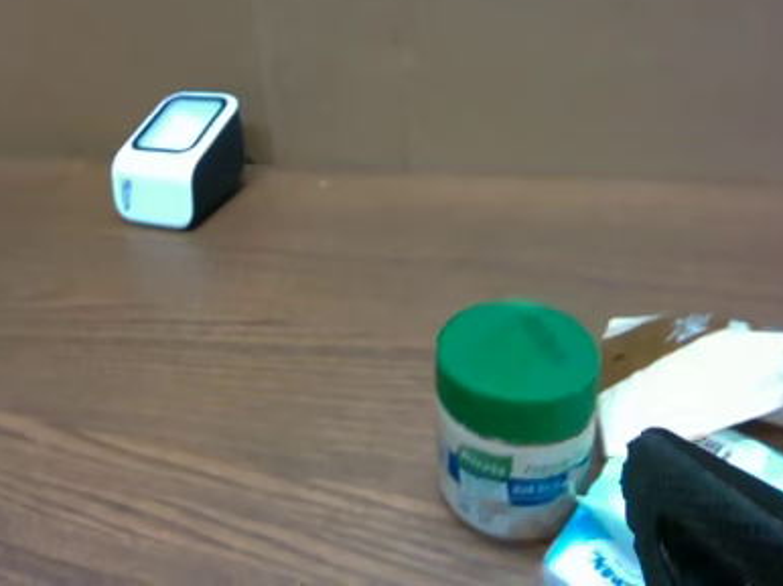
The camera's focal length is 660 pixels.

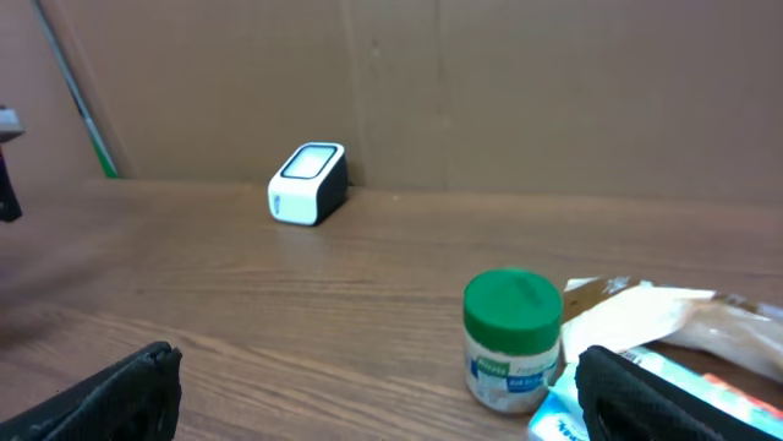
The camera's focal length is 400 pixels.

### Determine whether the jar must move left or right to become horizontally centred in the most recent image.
left

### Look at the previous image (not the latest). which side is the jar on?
right

